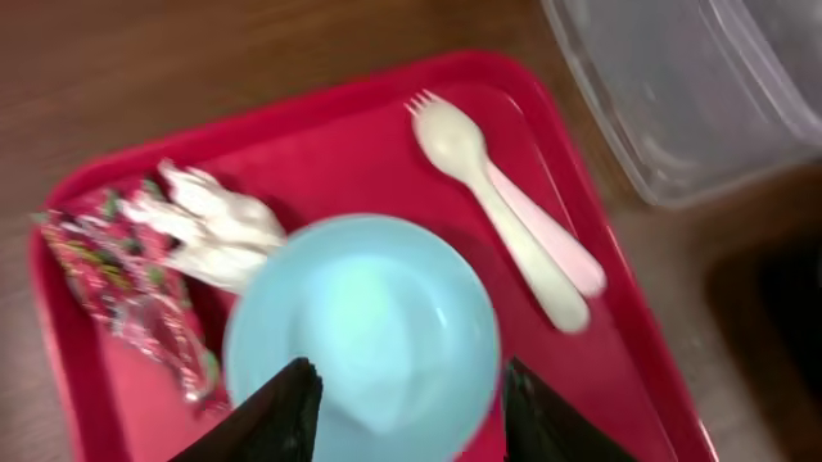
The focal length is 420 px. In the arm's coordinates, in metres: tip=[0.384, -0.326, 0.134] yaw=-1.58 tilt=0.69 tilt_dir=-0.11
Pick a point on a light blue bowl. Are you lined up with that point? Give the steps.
Light blue bowl: pixel (366, 300)
Where the gripper would land if it went straight down: (388, 349)
Gap right in the picture: about -0.013 m
Gap up in the picture: about 0.026 m
Picture right, in the arm's axes = (cos(yaw), sin(yaw)) = (cos(-1.58), sin(-1.58)) = (-0.009, -1.000)
Picture up, in the arm's axes = (-sin(yaw), cos(yaw)) = (1.000, -0.009)
Move = gap right * picture right + gap up * picture up = -0.013 * (-0.009, -1.000) + 0.026 * (1.000, -0.009) = (0.026, 0.013) m
New position = tip + move = (0.384, -0.326) + (0.026, 0.013) = (0.410, -0.313) m
Distance to move = sqrt(0.026^2 + 0.013^2) = 0.029 m
Lined up (within 0.02 m)? 0.029 >= 0.02, so no
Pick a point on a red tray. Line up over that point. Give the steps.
Red tray: pixel (321, 153)
Where the gripper would land if it went straight down: (388, 349)
Gap right in the picture: about -0.043 m
Gap up in the picture: about 0.115 m
Picture right, in the arm's axes = (cos(yaw), sin(yaw)) = (cos(-1.58), sin(-1.58)) = (-0.009, -1.000)
Picture up, in the arm's axes = (-sin(yaw), cos(yaw)) = (1.000, -0.009)
Move = gap right * picture right + gap up * picture up = -0.043 * (-0.009, -1.000) + 0.115 * (1.000, -0.009) = (0.115, 0.042) m
New position = tip + move = (0.384, -0.326) + (0.115, 0.042) = (0.499, -0.284) m
Distance to move = sqrt(0.115^2 + 0.042^2) = 0.122 m
Lined up to begin with (within 0.02 m)? 0.122 >= 0.02, so no
